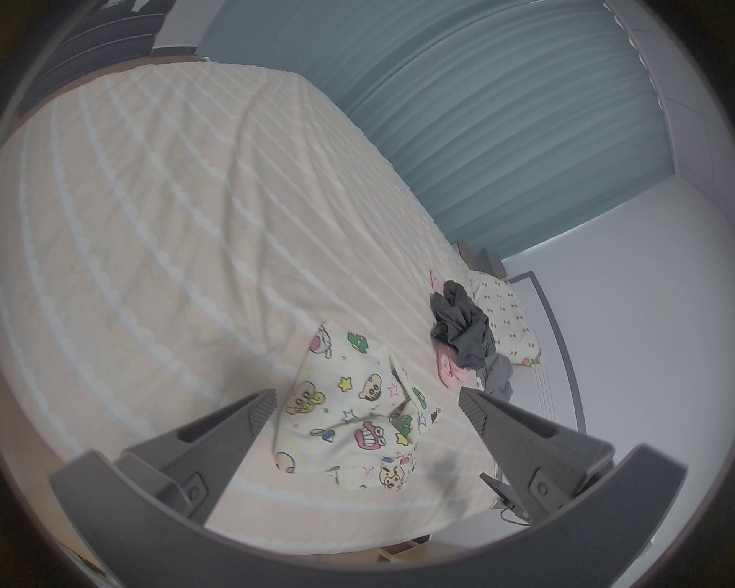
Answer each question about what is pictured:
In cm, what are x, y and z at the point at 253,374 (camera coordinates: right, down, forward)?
(-13.8, 9.9, 21.6)

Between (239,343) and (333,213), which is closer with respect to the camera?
(239,343)

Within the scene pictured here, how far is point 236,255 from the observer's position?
250mm

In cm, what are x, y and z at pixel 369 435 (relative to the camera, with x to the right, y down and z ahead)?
(0.5, 18.1, 22.2)

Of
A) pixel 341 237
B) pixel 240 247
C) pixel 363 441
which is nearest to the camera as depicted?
pixel 363 441

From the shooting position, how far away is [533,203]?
115.3cm

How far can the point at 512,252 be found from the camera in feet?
4.961

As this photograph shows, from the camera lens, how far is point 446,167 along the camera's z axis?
1179mm

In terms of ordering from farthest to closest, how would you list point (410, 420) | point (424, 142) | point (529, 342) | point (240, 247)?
point (424, 142) → point (529, 342) → point (410, 420) → point (240, 247)

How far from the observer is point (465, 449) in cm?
51.1

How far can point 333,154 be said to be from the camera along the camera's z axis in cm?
57.6

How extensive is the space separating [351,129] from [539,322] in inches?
61.72

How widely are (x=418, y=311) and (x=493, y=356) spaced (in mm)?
595

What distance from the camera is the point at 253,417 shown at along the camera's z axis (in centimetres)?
7.4

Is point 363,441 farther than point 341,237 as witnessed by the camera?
No

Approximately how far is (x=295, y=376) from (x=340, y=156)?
69.6 centimetres

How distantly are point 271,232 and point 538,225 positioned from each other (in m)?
1.894

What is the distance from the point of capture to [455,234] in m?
1.600

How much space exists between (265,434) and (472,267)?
1693 millimetres

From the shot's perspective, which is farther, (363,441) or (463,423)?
(463,423)

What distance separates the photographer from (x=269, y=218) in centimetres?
31.5

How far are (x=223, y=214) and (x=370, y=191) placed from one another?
0.536 meters

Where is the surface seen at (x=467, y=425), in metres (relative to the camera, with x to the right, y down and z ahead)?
(0.361, 0.461, 0.575)
